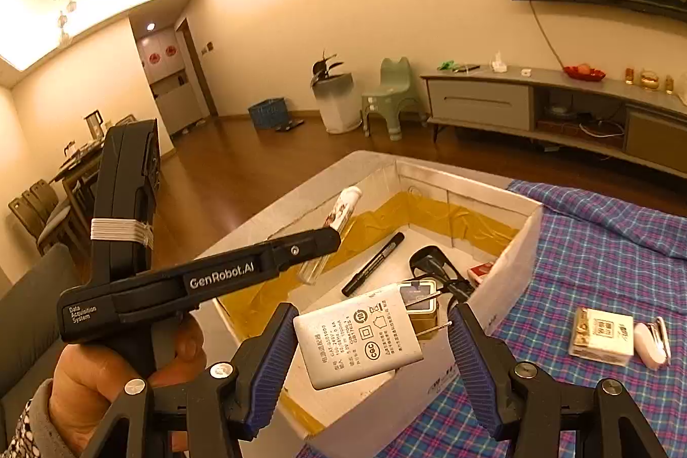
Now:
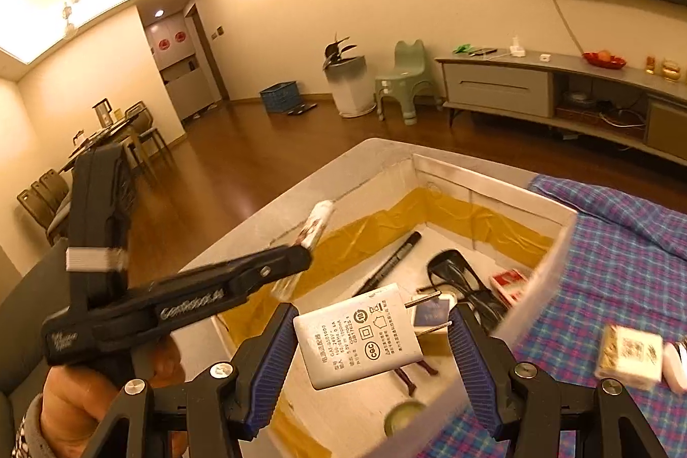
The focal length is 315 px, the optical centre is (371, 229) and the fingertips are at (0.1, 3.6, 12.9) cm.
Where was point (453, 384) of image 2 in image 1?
[430, 359]
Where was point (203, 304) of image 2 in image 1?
[234, 275]
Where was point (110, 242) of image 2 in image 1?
[138, 214]
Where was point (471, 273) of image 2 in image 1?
[450, 266]
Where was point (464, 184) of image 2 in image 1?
[442, 185]
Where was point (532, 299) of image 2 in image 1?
[499, 281]
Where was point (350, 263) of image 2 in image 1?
[338, 260]
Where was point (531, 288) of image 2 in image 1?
[497, 270]
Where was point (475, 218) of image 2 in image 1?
[453, 217]
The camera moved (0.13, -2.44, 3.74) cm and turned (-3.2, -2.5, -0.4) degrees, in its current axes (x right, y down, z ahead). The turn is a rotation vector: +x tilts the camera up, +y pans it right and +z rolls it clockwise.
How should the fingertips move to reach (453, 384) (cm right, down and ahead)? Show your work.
Match in image 1: (430, 359)
Lens distortion: too large to triangulate
Depth ≈ 16.9 cm
Right of the camera ≈ 4.9 cm
Down from the camera ≈ 9.4 cm
From the fingertips = (right, down, depth) - fingertips = (4.9, 9.4, 16.9) - (0.1, 3.6, 12.9) = (4.8, 5.8, 4.0) cm
Would the fingertips close on that exact spot? no
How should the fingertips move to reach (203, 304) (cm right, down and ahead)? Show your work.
Match in image 1: (234, 275)
Lens distortion: too large to triangulate
Depth ≈ 12.6 cm
Right of the camera ≈ -7.7 cm
Down from the camera ≈ 3.4 cm
From the fingertips = (right, down, depth) - fingertips = (-7.7, 3.4, 12.6) - (0.1, 3.6, 12.9) = (-7.8, -0.2, -0.3) cm
Would the fingertips close on that exact spot? no
